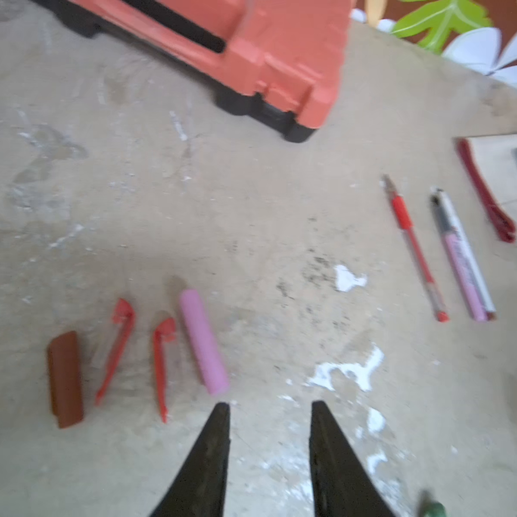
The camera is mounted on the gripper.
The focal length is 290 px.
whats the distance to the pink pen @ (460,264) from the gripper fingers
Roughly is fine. about 266 mm
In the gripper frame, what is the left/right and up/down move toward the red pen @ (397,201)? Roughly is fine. right: 124 mm, then up: 7 mm
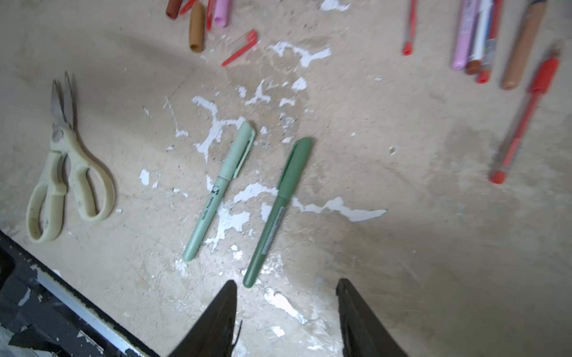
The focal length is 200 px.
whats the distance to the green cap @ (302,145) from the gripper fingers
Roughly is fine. about 122 mm
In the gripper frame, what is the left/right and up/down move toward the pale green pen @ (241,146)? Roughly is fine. left: 41 mm, then up: 24 mm
